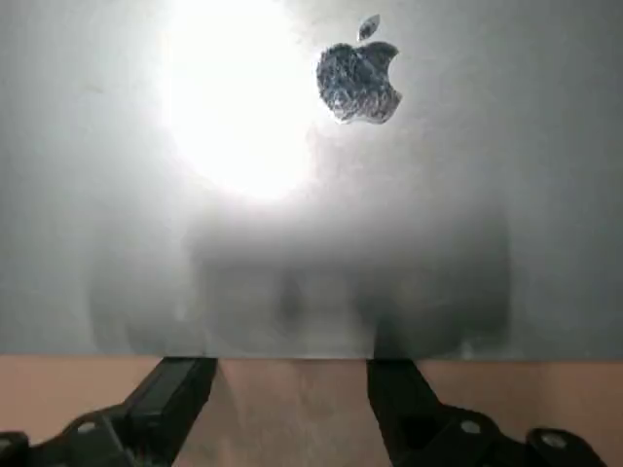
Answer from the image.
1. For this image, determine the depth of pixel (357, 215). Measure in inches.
4.6
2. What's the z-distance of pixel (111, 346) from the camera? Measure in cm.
13.4
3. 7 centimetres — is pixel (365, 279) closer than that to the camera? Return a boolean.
False
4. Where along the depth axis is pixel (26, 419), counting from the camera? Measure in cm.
14.4
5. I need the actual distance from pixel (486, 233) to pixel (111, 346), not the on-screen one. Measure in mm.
133
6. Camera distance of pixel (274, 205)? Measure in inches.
4.7
